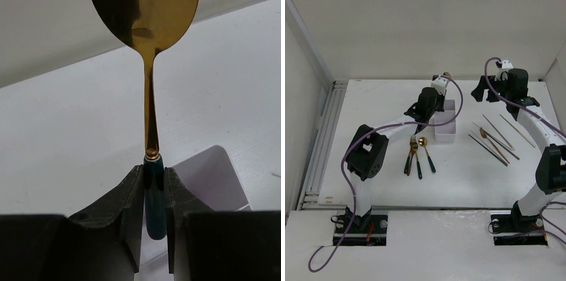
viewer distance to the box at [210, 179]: 18.7 centimeters.
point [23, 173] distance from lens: 31.1 centimeters.
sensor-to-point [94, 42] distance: 38.7 centimeters.
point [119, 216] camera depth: 7.3 centimeters.
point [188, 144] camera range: 31.2 centimeters.
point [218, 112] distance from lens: 32.9 centimeters.
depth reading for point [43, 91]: 36.1 centimeters.
